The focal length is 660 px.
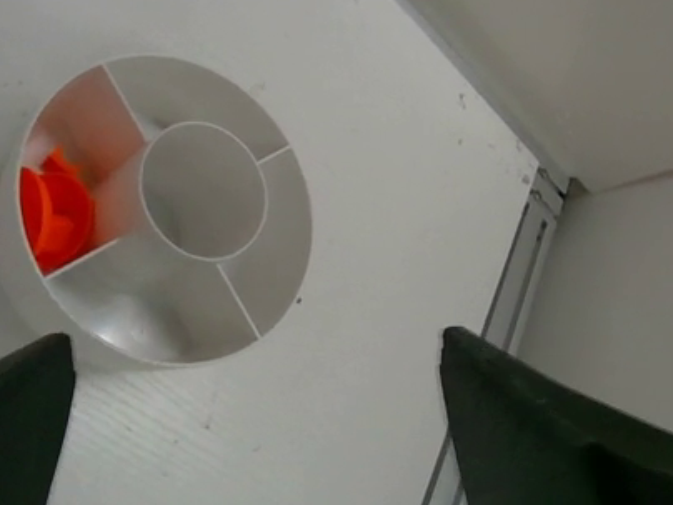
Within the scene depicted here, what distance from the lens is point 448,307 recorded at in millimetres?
535

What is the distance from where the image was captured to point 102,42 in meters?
0.391

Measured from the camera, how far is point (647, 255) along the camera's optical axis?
60.4 cm

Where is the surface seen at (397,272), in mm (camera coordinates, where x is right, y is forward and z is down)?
(45, 507, 15)

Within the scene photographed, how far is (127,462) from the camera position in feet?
1.152

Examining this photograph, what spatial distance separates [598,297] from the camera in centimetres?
60.9

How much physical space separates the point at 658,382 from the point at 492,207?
191 millimetres

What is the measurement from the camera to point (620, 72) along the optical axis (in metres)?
0.588

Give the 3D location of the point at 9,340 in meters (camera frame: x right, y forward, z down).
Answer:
(-0.169, 0.326, 0.046)

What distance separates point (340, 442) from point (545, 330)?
262 millimetres

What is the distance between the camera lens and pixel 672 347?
0.528 meters

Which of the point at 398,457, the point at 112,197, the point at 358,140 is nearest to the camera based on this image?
the point at 112,197

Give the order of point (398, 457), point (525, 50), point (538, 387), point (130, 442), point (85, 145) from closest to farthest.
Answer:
point (538, 387), point (85, 145), point (130, 442), point (398, 457), point (525, 50)

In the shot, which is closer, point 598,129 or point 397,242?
point 397,242

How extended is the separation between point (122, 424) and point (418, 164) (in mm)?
314

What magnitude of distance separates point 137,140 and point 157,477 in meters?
0.189

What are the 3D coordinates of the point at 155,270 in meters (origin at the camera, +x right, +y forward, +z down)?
(-0.083, 0.295, 0.008)

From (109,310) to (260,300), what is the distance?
85 mm

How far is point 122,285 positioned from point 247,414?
0.124 m

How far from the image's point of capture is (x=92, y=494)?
1.104ft

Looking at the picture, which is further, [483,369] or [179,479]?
[179,479]

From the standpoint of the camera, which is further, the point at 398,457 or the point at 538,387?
the point at 398,457

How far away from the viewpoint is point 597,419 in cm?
9.4
